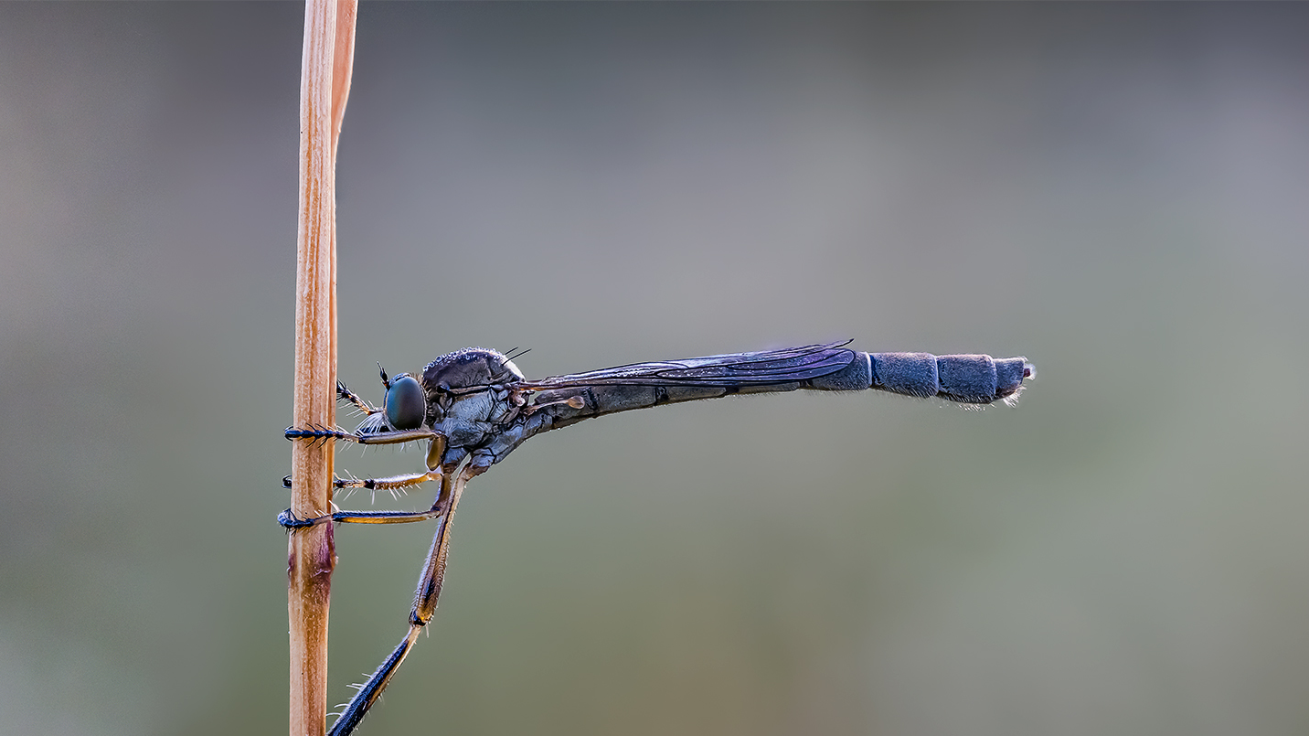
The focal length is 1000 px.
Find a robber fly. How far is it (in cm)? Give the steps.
Pixel: (520, 407)
Edges: (281, 524), (1024, 360)
Size in pixels = √((1024 - 281)² + (524 - 360)²) = 761 px
Real size ≈ 1.7 cm
Distance from the camera = focal length · real size / size in pixels = 1000 · 1.7 / 761 = 2.2 cm
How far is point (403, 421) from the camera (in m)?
0.021
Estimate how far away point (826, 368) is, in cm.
2.5
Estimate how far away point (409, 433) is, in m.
0.021
